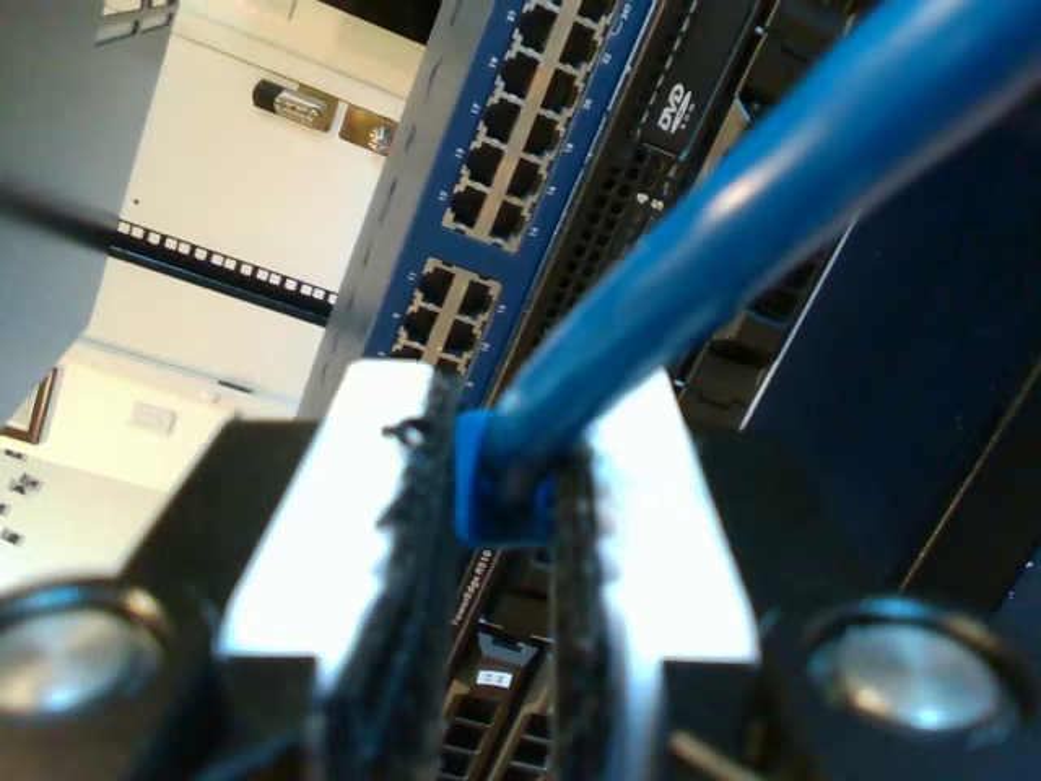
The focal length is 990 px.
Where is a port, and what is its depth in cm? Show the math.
Location: (482, 163)
Endpoints: (475, 182), (490, 146)
Size in pixels = √((490 - 475)² + (182 - 146)²) = 39 px
Real size ≈ 1.2 cm
Depth = focal length · real size / size in pixels = 990 · 1.2 / 39 = 30.5 cm
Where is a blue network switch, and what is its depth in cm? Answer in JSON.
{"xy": [511, 98], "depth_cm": 30.6}
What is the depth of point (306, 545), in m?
0.07
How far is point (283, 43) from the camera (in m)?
2.85
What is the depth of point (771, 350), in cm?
33.4
